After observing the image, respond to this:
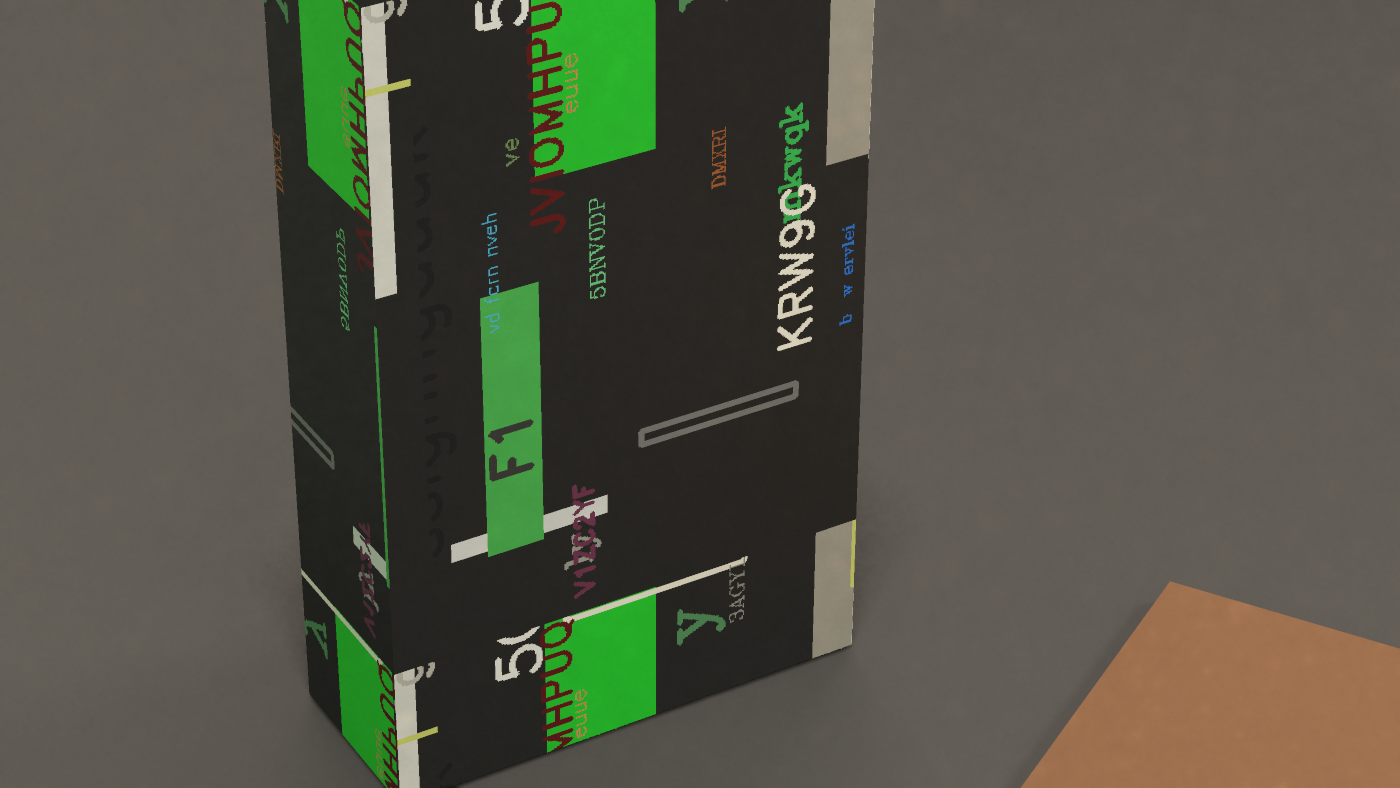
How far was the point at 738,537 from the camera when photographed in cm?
63.6

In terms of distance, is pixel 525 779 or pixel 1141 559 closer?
pixel 525 779

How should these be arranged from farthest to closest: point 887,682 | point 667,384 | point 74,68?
point 74,68 → point 887,682 → point 667,384

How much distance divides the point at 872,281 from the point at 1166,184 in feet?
0.270

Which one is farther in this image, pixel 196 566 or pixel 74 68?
pixel 74 68

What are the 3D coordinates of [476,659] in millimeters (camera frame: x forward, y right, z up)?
(617, -39, -46)

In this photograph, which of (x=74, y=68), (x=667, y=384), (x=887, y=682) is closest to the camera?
(x=667, y=384)

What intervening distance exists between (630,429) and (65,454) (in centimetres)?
15.9

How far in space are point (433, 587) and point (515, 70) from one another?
9.5 centimetres

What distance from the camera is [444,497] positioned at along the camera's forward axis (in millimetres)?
596

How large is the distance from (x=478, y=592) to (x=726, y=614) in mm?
55

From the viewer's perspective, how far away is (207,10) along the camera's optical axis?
0.890m

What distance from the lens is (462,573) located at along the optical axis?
606mm

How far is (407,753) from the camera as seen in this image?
2.032 feet

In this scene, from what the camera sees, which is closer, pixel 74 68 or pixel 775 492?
pixel 775 492

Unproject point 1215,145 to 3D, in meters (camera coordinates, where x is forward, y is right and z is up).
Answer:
(0.833, 0.120, 0.058)

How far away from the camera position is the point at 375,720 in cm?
62.4

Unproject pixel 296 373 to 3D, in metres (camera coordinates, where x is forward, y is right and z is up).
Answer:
(0.611, -0.069, 0.004)

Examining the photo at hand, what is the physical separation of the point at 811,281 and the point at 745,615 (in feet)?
0.222

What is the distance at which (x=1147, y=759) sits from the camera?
63.1 centimetres

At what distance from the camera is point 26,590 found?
2.229ft

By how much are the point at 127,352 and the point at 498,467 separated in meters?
0.177

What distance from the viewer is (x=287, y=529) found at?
697 mm
